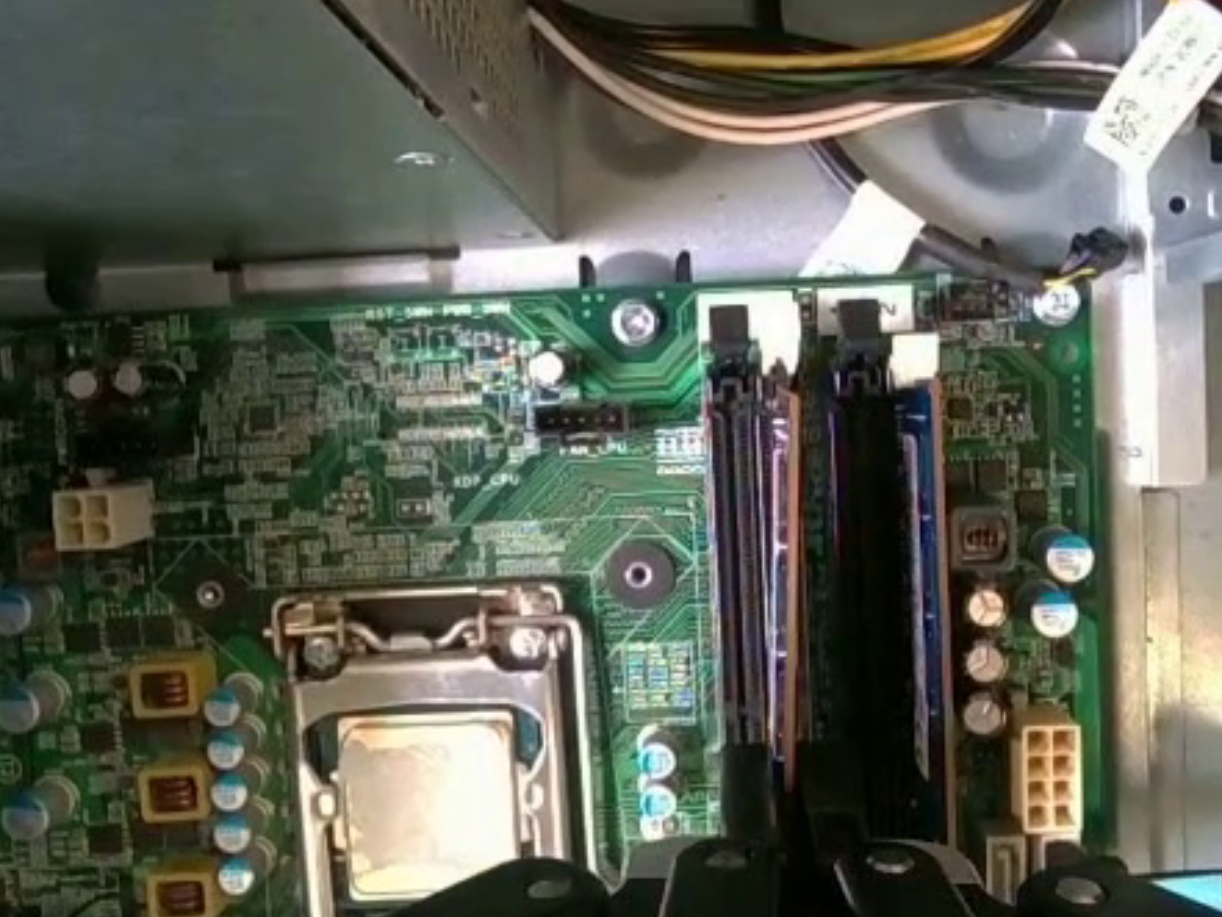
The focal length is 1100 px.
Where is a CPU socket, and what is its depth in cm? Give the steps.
Location: (436, 693)
Edge pixels: (298, 771), (586, 733)
Size in the image = √((586 − 298)² + (771 − 733)²) = 290 px
Real size ≈ 5.0 cm
Depth = focal length × real size / size in the image = 1100 × 5.0 / 290 = 19.0 cm
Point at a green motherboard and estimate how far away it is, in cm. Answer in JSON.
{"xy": [134, 555], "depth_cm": 19.0}
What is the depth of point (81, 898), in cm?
19.3
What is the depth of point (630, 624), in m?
0.191
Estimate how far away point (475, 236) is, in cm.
17.8
